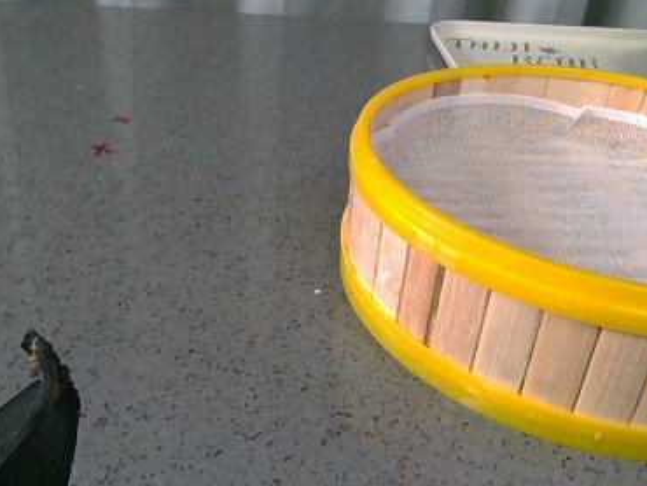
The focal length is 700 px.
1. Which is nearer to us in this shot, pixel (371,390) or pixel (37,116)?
pixel (371,390)
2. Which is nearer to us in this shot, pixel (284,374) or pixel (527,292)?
pixel (527,292)
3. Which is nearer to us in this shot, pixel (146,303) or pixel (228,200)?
pixel (146,303)
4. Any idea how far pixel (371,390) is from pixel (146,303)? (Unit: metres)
approximately 0.104 m
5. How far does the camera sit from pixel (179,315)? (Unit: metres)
approximately 0.289 m
